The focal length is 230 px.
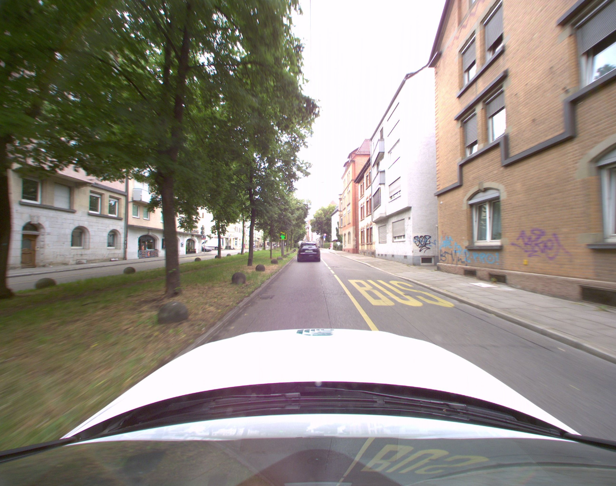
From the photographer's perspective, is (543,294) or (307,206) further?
(307,206)

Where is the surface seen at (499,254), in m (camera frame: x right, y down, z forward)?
(6.50, 0.44, 8.00)

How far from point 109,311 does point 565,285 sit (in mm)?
10545

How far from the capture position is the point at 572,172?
225 inches

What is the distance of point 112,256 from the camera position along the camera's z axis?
845 inches

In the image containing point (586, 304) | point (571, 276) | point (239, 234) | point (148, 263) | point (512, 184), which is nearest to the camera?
point (586, 304)

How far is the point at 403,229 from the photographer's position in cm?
1639

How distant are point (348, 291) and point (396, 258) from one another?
11.7 metres

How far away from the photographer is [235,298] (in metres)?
5.93

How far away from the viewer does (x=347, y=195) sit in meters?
39.2

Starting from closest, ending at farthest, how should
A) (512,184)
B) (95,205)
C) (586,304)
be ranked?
(586,304) < (512,184) < (95,205)

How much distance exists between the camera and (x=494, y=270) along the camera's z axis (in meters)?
8.13

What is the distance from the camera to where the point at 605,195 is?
541 centimetres

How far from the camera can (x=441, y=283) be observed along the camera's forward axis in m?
8.22

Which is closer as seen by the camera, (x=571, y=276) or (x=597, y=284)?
(x=597, y=284)

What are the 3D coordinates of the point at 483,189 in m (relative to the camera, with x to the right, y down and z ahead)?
(6.52, -1.98, 8.78)

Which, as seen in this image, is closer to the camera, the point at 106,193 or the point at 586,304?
the point at 586,304

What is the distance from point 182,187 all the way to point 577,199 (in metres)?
10.9

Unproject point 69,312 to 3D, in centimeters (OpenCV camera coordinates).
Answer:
(-476, 137, 451)

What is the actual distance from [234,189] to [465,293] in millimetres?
11753

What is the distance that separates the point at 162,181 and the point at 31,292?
19.9 feet

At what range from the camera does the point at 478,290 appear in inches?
278

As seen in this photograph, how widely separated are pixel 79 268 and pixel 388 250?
2275cm
